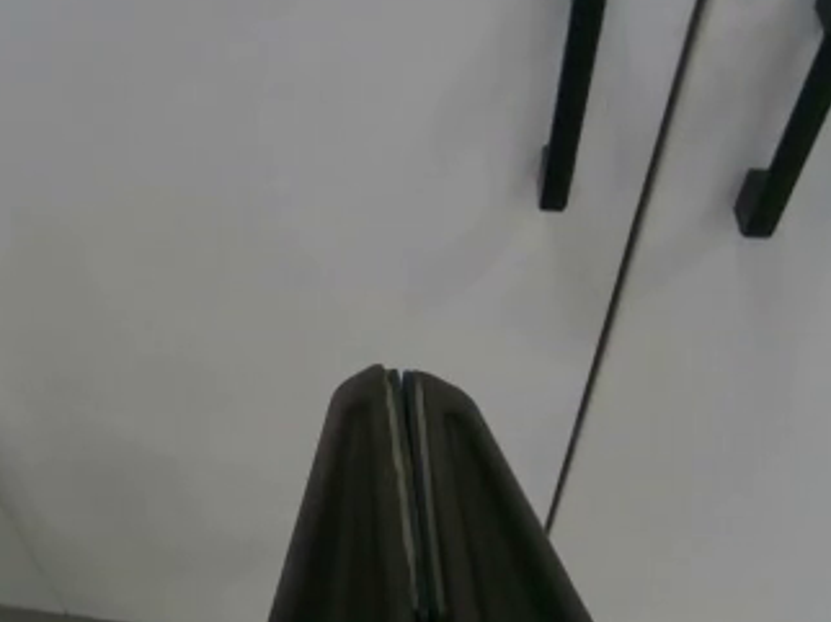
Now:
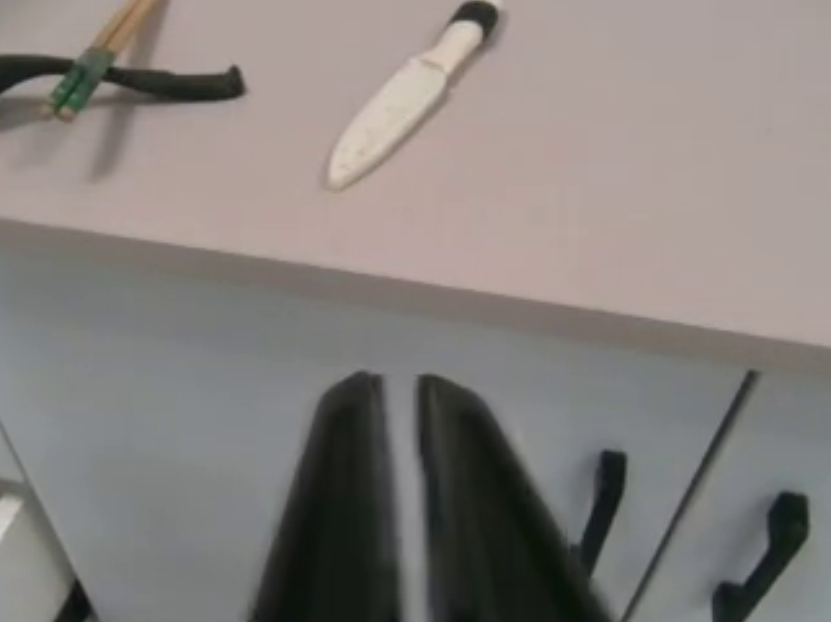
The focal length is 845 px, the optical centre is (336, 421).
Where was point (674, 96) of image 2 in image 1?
out of view
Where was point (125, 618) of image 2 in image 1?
[2, 438]
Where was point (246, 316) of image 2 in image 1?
out of view
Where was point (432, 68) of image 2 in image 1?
out of view
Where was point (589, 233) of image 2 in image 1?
out of view
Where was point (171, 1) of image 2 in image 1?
out of view
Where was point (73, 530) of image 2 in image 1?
out of view
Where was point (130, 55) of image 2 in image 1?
out of view
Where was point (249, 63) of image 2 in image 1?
out of view
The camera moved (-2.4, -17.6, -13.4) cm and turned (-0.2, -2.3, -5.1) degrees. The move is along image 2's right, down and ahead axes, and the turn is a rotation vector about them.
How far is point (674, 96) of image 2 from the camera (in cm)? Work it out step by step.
Same point in image 1: out of view, so can't triangulate
Estimated depth ≈ 46.8 cm
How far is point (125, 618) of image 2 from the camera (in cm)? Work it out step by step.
Same point in image 1: (2, 438)
Lens distortion: small
With the camera's turn undone = (2, 438) rotated by (0.2, 2.3, 5.1) degrees = (41, 407)
Shift in y = 407 - 618 = -211 px
Pixels from centre = 407 - 421 = -14 px
Depth = (focal length * move down - pixels from centre * move ahead) / shift = (845 * (-17.6) - (-14) * (-13.4)) / (-211) = (-14872 - 187.6) / (-211) = -15059.6 / (-211) = 71.4 cm
